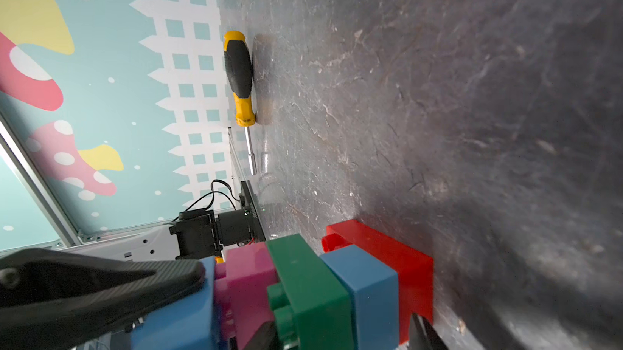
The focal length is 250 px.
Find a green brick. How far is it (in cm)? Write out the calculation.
Position in the image: (310, 305)
Opposite edges: (275, 319), (350, 304)
Size in the image = √((350 − 275)² + (319 − 304)²) = 76 px
Physical size ≈ 2.5 cm
Distance = focal length × physical size / size in the image = 250 × 2.5 / 76 = 8.2 cm
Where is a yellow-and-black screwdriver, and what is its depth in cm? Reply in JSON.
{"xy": [239, 68], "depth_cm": 31.6}
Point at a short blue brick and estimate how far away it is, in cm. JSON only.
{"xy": [365, 276], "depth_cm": 9.4}
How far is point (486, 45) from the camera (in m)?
0.074
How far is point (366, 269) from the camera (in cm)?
10.0
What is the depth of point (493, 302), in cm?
8.5
